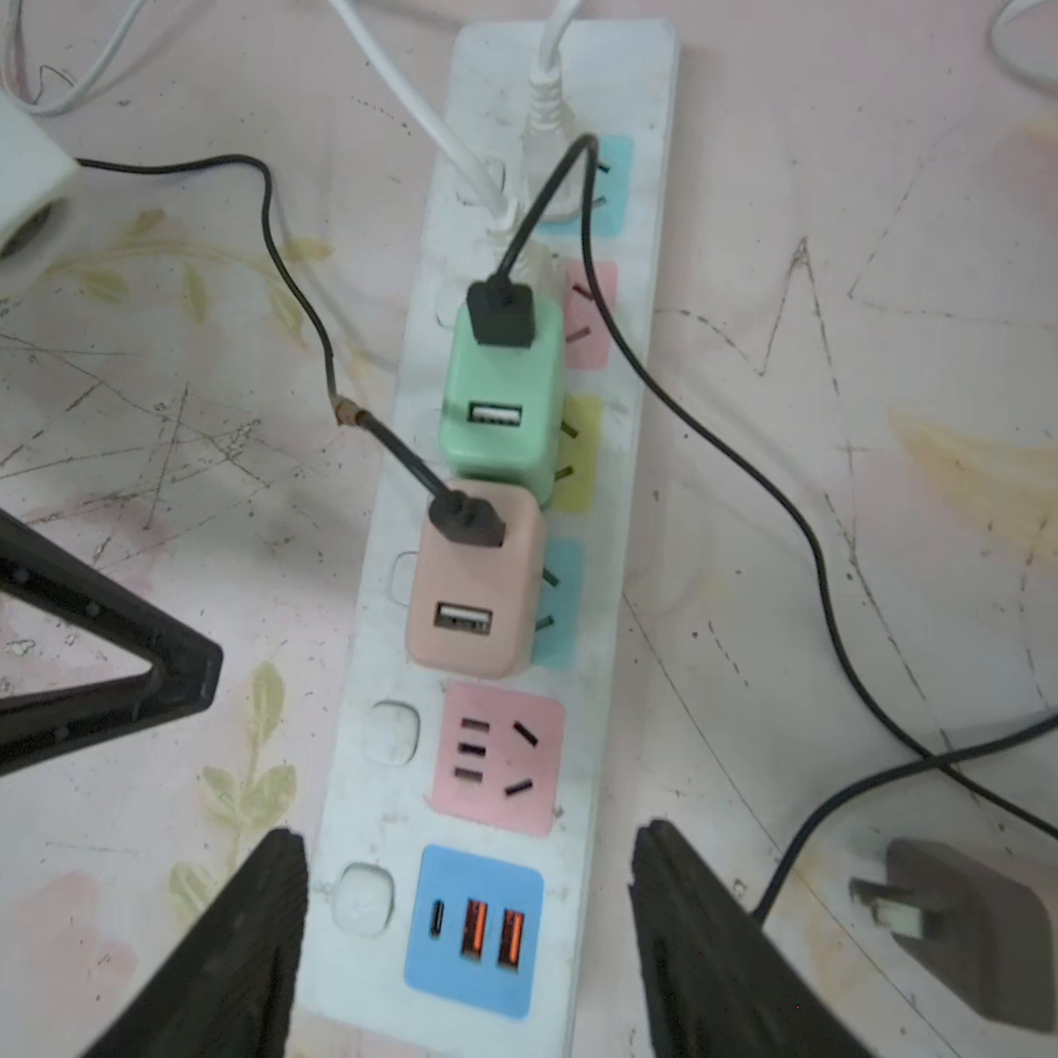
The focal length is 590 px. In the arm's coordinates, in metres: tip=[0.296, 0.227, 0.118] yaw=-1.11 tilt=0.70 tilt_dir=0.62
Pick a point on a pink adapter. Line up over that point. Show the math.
Pink adapter: pixel (476, 595)
Spot straight below the gripper: (499, 779)
Offset right in the picture ≈ -0.004 m
Offset up in the picture ≈ 0.044 m
Picture right, in the arm's axes = (cos(yaw), sin(yaw)) = (cos(-1.11), sin(-1.11)) = (0.445, -0.896)
Picture up, in the arm's axes = (-sin(yaw), cos(yaw)) = (0.896, 0.445)
Move = offset right × picture right + offset up × picture up = -0.004 × (0.445, -0.896) + 0.044 × (0.896, 0.445) = (0.038, 0.023) m
Target = tip + move = (0.296, 0.227) + (0.038, 0.023) = (0.334, 0.250) m
Length of the move = √(0.038² + 0.023²) = 0.044 m
Lined up before the move (within 0.02 m)? 0.044 ≥ 0.02, so no
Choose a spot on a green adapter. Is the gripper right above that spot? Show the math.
Green adapter: pixel (504, 402)
Spot straight below the gripper: (499, 779)
Offset right in the picture ≈ 0.004 m
Offset up in the picture ≈ 0.089 m
Picture right, in the arm's axes = (cos(yaw), sin(yaw)) = (cos(-1.11), sin(-1.11)) = (0.445, -0.896)
Picture up, in the arm's axes = (-sin(yaw), cos(yaw)) = (0.896, 0.445)
Move = offset right × picture right + offset up × picture up = 0.004 × (0.445, -0.896) + 0.089 × (0.896, 0.445) = (0.082, 0.036) m
Target = tip + move = (0.296, 0.227) + (0.082, 0.036) = (0.378, 0.263) m
Length of the move = √(0.082² + 0.036²) = 0.090 m
Lined up (within 0.02 m)? 0.090 ≥ 0.02, so no
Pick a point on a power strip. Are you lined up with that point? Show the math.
Power strip: pixel (631, 91)
Spot straight below the gripper: (499, 779)
Offset right in the picture ≈ 0.046 m
Offset up in the picture ≈ 0.210 m
Picture right, in the arm's axes = (cos(yaw), sin(yaw)) = (cos(-1.11), sin(-1.11)) = (0.445, -0.896)
Picture up, in the arm's axes = (-sin(yaw), cos(yaw)) = (0.896, 0.445)
Move = offset right × picture right + offset up × picture up = 0.046 × (0.445, -0.896) + 0.210 × (0.896, 0.445) = (0.209, 0.052) m
Target = tip + move = (0.296, 0.227) + (0.209, 0.052) = (0.505, 0.279) m
Length of the move = √(0.209² + 0.052²) = 0.215 m
Lined up (within 0.02 m)? 0.215 ≥ 0.02, so no
